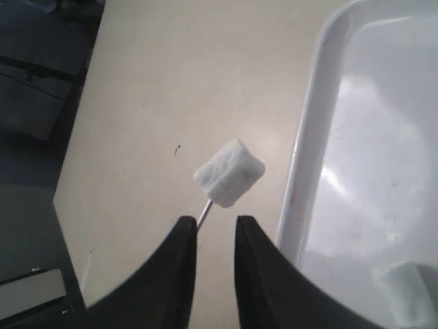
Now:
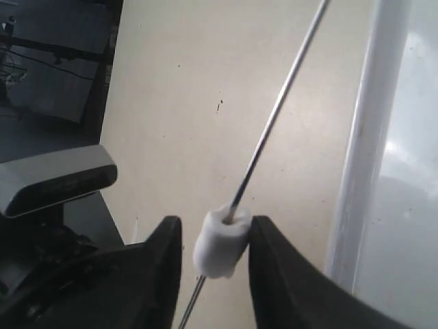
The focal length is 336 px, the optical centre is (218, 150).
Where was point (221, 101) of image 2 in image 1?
[179, 146]
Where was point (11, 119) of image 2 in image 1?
out of view
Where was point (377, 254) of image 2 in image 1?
hidden
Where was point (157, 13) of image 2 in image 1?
[128, 49]
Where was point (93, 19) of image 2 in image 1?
[70, 40]
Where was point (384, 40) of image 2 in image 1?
[316, 115]
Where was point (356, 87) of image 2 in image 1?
[293, 152]
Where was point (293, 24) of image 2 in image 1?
[245, 84]
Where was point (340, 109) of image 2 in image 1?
[279, 170]
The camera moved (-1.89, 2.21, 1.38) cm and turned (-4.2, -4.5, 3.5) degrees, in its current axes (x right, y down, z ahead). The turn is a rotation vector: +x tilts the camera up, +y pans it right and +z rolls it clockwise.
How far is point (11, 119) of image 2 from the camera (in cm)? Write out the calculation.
Same point in image 1: out of view, so can't triangulate
Estimated depth ≈ 207.0 cm
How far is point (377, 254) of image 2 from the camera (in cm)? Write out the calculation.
Same point in image 1: hidden, so can't triangulate
Estimated depth ≈ 20.0 cm
